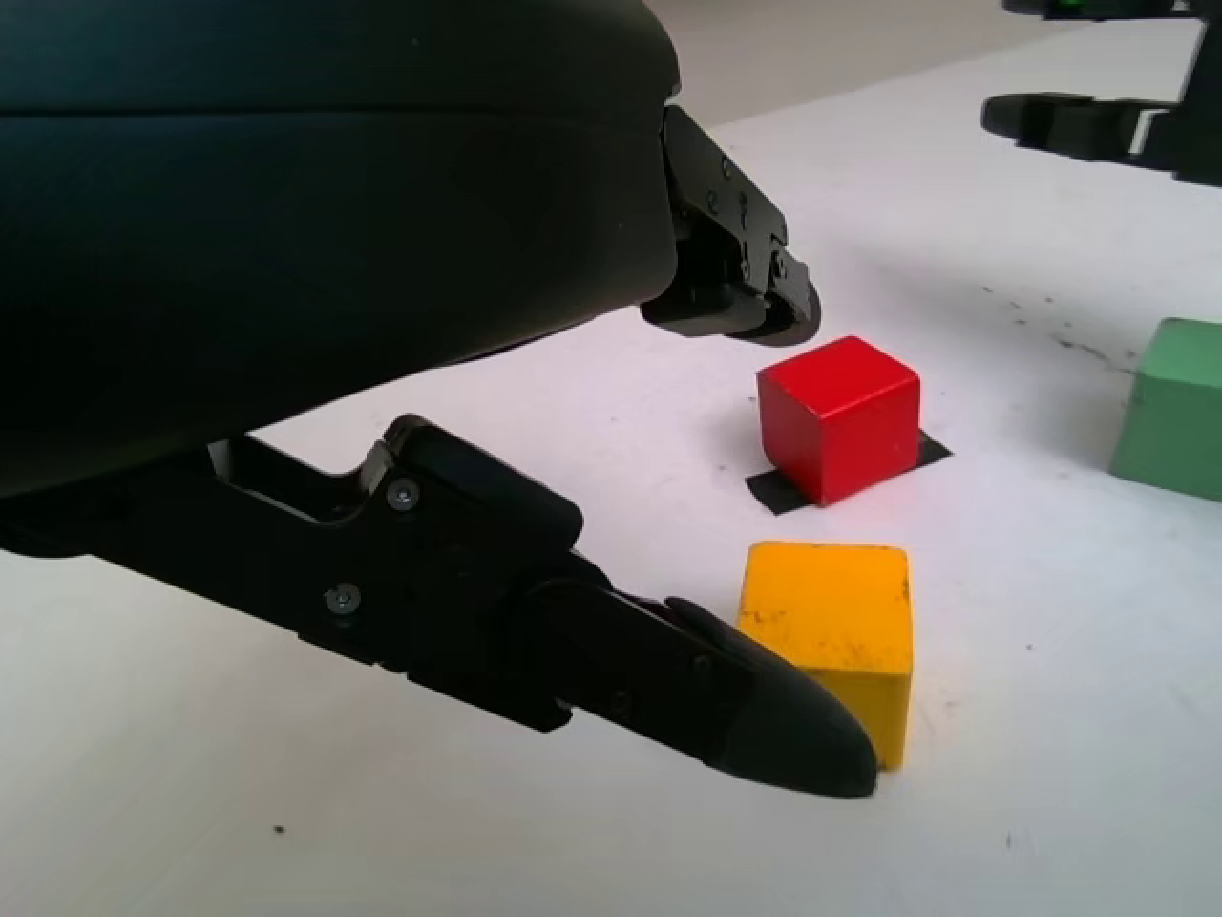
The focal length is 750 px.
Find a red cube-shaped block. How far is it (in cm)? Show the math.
Pixel: (842, 402)
Opposite edges: (766, 448), (919, 387)
Size in pixels = sqrt((919 - 766)^2 + (448 - 387)^2) = 165 px
True size ≈ 6.7 cm
Distance = focal length * true size / size in pixels = 750 * 6.7 / 165 = 30.5 cm
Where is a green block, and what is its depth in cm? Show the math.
Pixel: (1169, 447)
Opposite edges: (1166, 321), (1166, 488)
Size in pixels = 488 - 321 = 167 px
True size ≈ 6.2 cm
Distance = focal length * true size / size in pixels = 750 * 6.2 / 167 = 27.8 cm
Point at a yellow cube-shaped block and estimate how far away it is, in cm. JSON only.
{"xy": [829, 606], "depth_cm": 20.5}
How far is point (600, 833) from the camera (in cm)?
22.0
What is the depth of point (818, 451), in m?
0.289
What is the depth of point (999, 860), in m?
0.196
